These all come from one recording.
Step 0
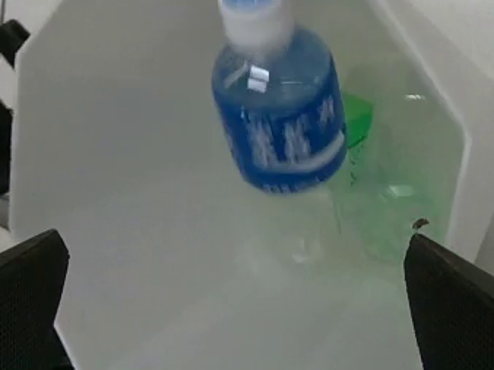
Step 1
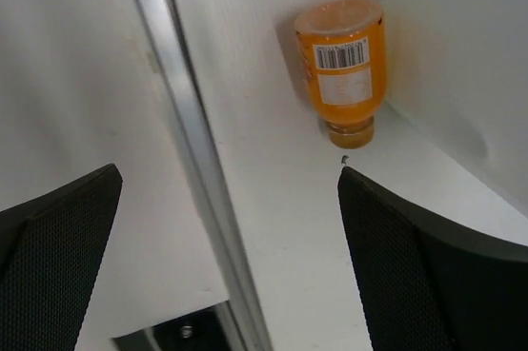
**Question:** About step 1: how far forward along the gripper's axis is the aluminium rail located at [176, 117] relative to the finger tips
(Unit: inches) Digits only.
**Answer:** 4.8

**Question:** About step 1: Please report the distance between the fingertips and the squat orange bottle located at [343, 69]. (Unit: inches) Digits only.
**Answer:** 5.6

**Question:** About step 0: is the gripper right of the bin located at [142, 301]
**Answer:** Yes

